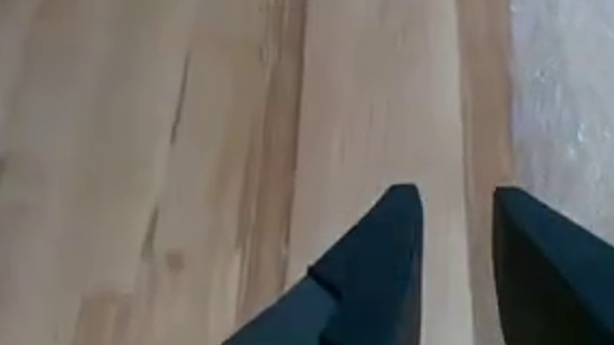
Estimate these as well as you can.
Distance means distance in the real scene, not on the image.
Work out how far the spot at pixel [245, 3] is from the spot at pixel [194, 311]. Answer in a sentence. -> The 3D distance between the spot at pixel [245, 3] and the spot at pixel [194, 311] comes to 14.5 centimetres.
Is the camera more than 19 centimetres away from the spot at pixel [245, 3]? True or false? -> true
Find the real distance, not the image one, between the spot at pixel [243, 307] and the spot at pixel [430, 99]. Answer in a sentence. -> As the crow flies, the spot at pixel [243, 307] to the spot at pixel [430, 99] is 10.9 centimetres.
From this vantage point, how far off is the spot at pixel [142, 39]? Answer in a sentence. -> The range from the camera to the spot at pixel [142, 39] is 34.3 centimetres.
